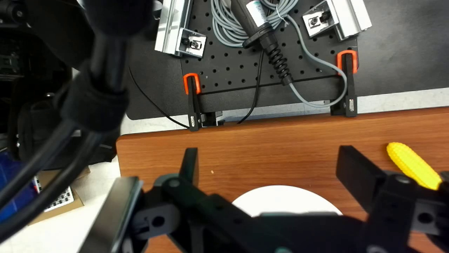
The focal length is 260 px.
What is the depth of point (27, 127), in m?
1.037
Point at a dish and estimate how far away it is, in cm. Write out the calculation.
Position in the image: (286, 200)
Edges: (233, 201), (326, 199)
Span in the image = √((326 − 233)² + (201 − 199)²) = 93 px
Real span ≈ 13.5 cm
Depth = focal length × real span / span in the image = 260 × 13.5 / 93 = 37.7 cm
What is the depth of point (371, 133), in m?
0.412
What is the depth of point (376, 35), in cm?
42.7
